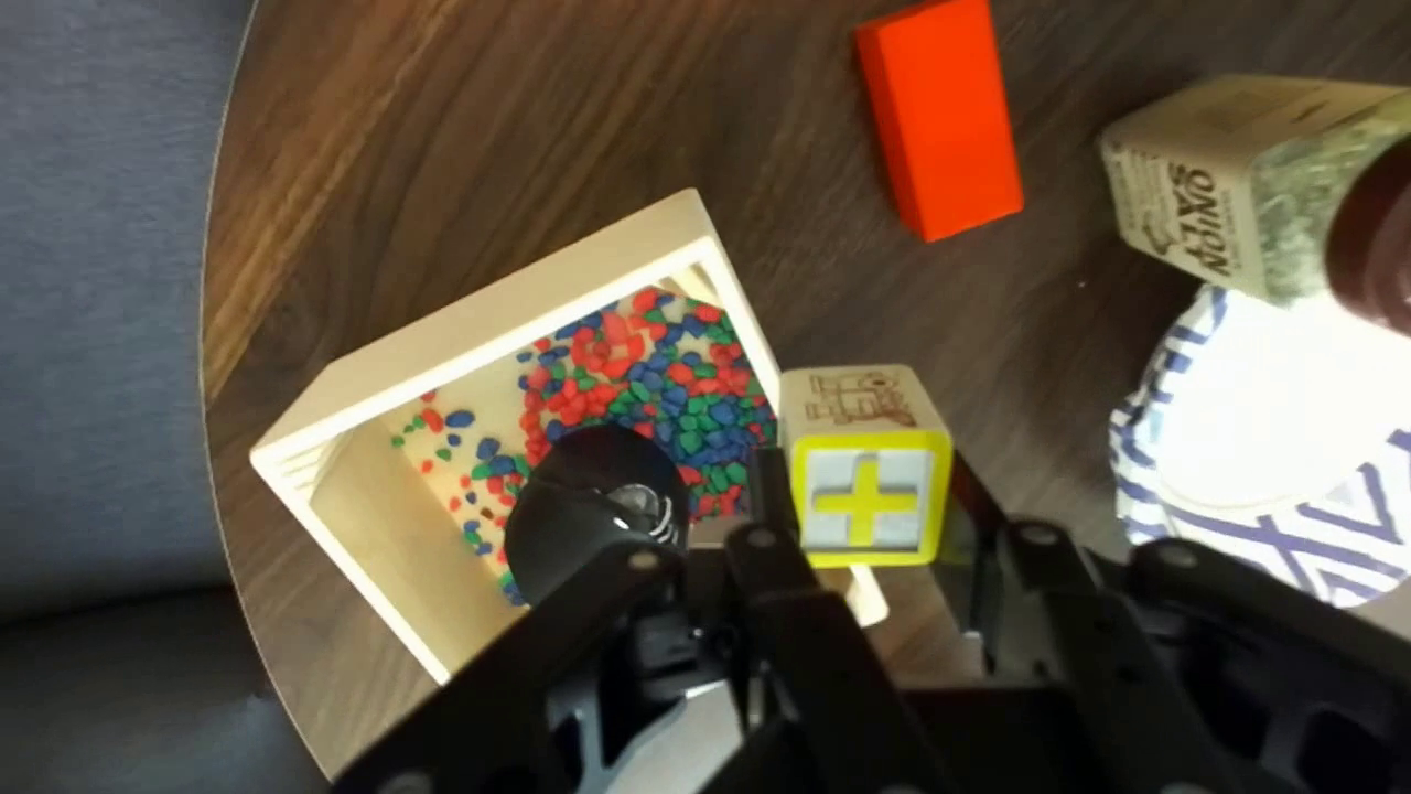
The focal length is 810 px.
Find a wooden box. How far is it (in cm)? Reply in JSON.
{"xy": [359, 459], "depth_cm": 24.4}
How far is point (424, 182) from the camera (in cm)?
23.9
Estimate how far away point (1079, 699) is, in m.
0.086
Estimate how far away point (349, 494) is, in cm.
23.2
